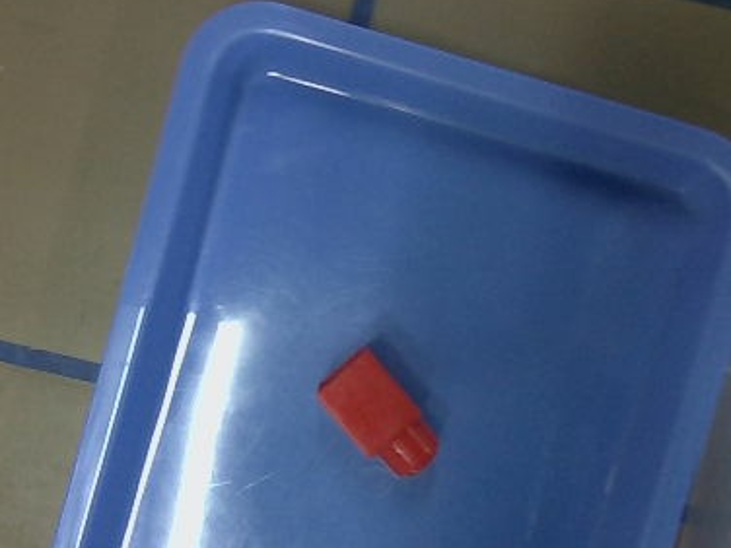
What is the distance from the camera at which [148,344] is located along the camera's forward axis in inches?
14.17

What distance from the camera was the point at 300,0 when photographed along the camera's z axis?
0.372 meters

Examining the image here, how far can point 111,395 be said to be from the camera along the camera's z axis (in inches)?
13.92

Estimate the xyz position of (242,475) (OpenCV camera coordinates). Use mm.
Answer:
(-53, 86, 381)

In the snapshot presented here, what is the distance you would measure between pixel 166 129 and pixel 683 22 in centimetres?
21.6

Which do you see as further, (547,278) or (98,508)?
(547,278)

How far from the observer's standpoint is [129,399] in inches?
14.04

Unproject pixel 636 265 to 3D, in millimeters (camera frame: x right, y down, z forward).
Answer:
(115, -4, 384)

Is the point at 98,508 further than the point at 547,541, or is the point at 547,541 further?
the point at 547,541

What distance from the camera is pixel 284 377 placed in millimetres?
379

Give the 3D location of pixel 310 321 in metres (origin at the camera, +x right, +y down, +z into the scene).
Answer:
(-0.023, 0.020, 0.378)

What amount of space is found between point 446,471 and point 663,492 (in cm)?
9.1

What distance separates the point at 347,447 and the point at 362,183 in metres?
0.112

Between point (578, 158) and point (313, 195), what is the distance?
11.1cm

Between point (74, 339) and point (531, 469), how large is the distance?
0.203m

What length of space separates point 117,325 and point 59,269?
0.041 metres

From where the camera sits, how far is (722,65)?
1.254 ft

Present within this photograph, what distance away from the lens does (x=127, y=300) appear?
356 millimetres

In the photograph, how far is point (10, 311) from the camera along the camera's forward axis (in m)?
0.376

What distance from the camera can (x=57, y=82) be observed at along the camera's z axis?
1.224 ft
